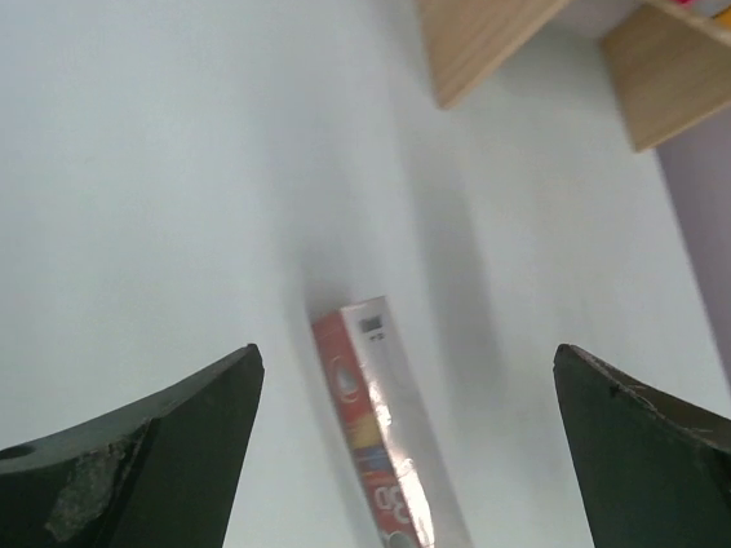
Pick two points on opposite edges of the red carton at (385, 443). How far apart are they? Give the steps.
Actual span ≈ 6.4 cm
Edge pixels: (353, 455), (431, 428)
Apparent span = √((431 − 353)² + (455 − 428)²) = 83 px
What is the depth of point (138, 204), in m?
0.34
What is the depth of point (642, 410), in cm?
9.4
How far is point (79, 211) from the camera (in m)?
0.32
